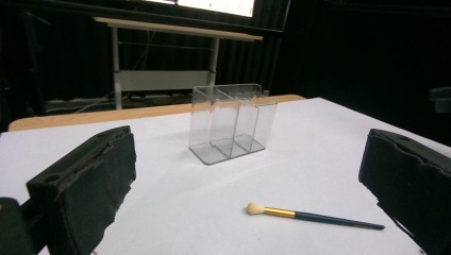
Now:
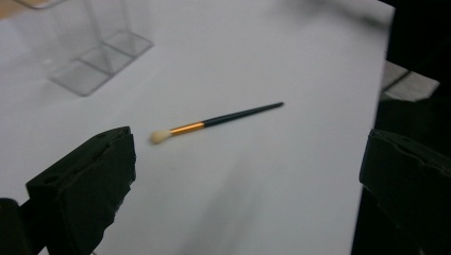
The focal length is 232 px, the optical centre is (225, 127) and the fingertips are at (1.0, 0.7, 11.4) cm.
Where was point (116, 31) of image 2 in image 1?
[243, 134]
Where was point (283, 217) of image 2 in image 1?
out of view
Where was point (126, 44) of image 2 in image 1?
[246, 143]
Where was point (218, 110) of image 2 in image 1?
[311, 208]
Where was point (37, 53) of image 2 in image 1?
[191, 133]
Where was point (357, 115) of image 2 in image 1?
out of view
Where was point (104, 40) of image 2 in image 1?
[234, 137]
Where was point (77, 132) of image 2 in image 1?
[192, 184]
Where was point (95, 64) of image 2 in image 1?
[220, 148]
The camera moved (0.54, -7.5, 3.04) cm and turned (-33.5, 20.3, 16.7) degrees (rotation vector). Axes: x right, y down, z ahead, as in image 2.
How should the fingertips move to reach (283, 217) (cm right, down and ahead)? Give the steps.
Match in image 1: out of view, so can't triangulate
Estimated depth ≈ 21.7 cm
Right of the camera = (x - centre x) * depth / focal length = (283 - 225) * 21.7 / 232 = 5.4 cm
Down from the camera = (y - centre y) * depth / focal length = (217 - 127) * 21.7 / 232 = 8.4 cm
From the fingertips = (right, down, depth) - fingertips = (5.4, 8.4, 21.7) - (1.0, 0.7, 11.4) = (4.4, 7.7, 10.3) cm
Between the fingers? no
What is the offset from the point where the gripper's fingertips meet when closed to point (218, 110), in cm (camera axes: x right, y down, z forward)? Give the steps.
Match in image 1: (311, 208)
Lens distortion: small
Corrected for the turn = (311, 208) rotated by (33.5, -20.3, -16.7) degrees = (222, 53)
Disparity in y = 53 - 110 = -57 px
Pixels from centre = 53 - 127 = -74 px
Depth = (focal length * move down - pixels from centre * move ahead) / disparity = (232 * (-7.5) - (-74) * 3.04) / (-57) = (-1740 - (-224.96)) / (-57) = -1515.04 / (-57) = 26.6 cm
Right of the camera = (x - centre x) * depth / focal length = (218 - 225) * 26.6 / 232 = -0.8 cm
Down from the camera = (y - centre y) * depth / focal length = (110 - 127) * 26.6 / 232 = -1.9 cm
From the fingertips = (right, down, depth) - fingertips = (-0.8, -1.9, 26.6) - (1.0, 0.7, 11.4) = (-1.8, -2.6, 15.2) cm
Between the fingers? no
